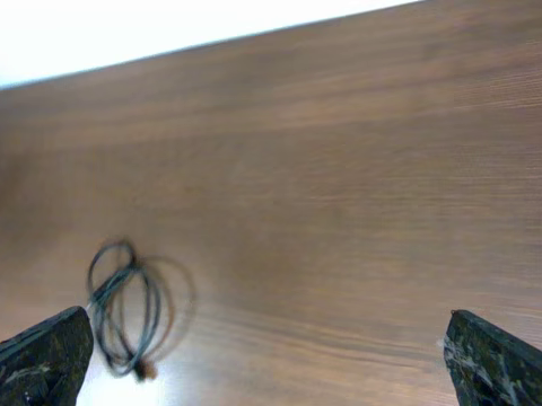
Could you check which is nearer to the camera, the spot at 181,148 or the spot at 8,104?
the spot at 181,148
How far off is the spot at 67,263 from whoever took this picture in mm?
~600mm
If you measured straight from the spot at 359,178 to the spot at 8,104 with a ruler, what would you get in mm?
~736mm
